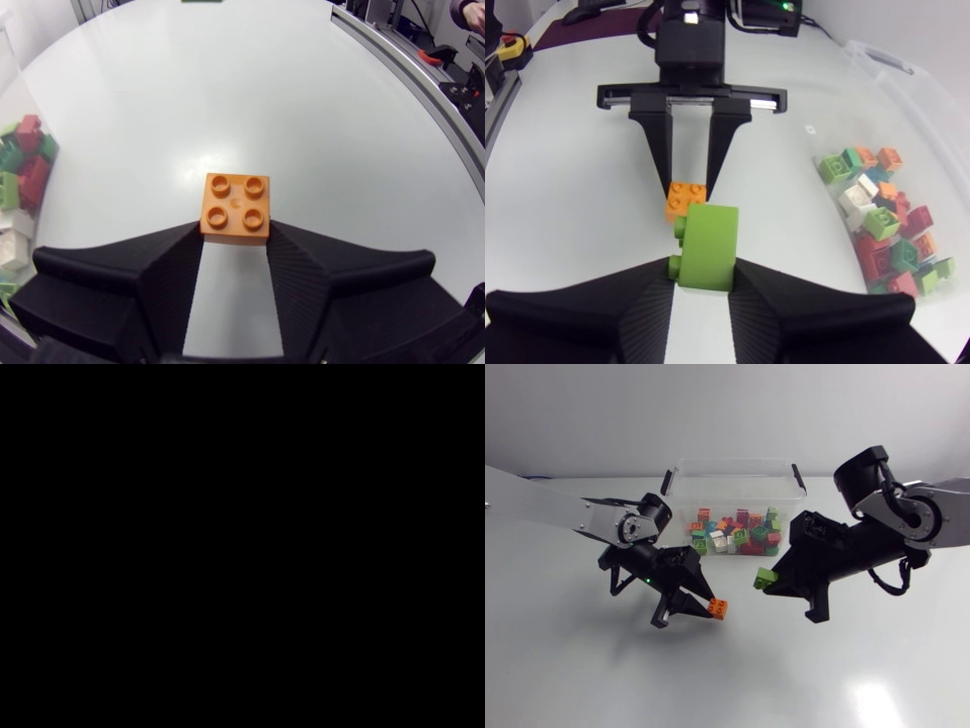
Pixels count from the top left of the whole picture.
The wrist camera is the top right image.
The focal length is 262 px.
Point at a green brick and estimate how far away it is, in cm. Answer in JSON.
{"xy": [707, 248], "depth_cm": 9.3}
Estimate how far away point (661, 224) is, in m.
0.269
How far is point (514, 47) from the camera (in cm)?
38.2
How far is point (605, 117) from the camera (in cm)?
35.1
